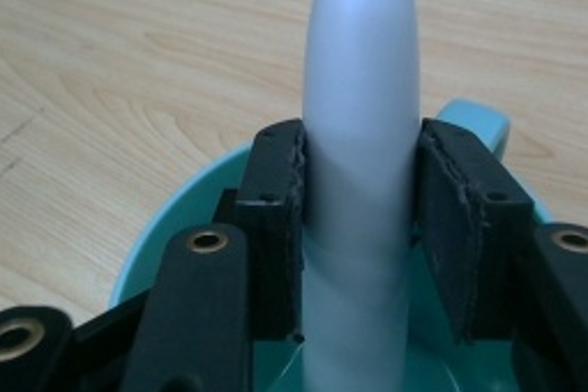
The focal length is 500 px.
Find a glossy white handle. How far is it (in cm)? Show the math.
Pixel: (360, 118)
Opposite edges: (305, 129), (418, 129)
Apparent size = 418 - 305 = 113 px
Physical size ≈ 2.1 cm
Distance = focal length * physical size / apparent size = 500 * 2.1 / 113 = 9.3 cm
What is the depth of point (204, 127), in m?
0.264
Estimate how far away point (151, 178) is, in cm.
24.5
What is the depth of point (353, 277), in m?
0.093
